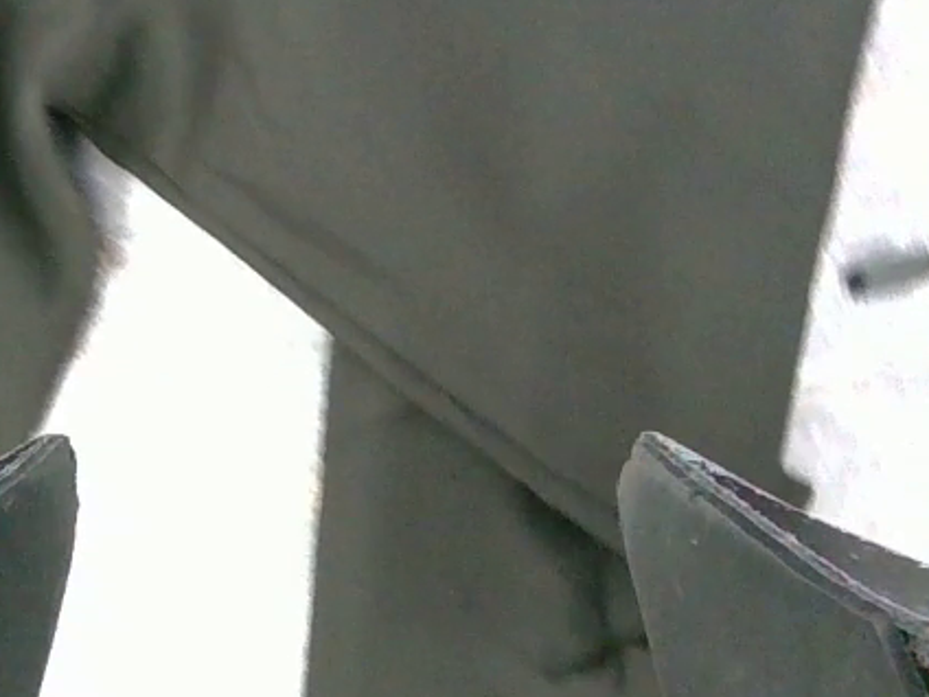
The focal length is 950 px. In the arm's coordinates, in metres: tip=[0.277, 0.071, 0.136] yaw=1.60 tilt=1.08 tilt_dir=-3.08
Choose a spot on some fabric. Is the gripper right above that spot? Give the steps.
Fabric: at (454, 47)
Where the gripper would land: (378, 485)
Offset right in the image ≈ 0.023 m
Offset up in the image ≈ 0.135 m
Image right, in the arm's axes = (cos(yaw), sin(yaw)) = (cos(1.60), sin(1.60)) = (-0.029, 1.000)
Image up, in the arm's axes = (-sin(yaw), cos(yaw)) = (-1.000, -0.029)
Move = offset right × image right + offset up × image up = 0.023 × (-0.029, 1.000) + 0.135 × (-1.000, -0.029) = (-0.136, 0.019) m
Goal = tip + move = (0.277, 0.071) + (-0.136, 0.019) = (0.141, 0.090) m
Distance to move = √((-0.136)² + 0.019²) = 0.137 m
Lined up (within 0.02 m)? 0.137 ≥ 0.02, so no
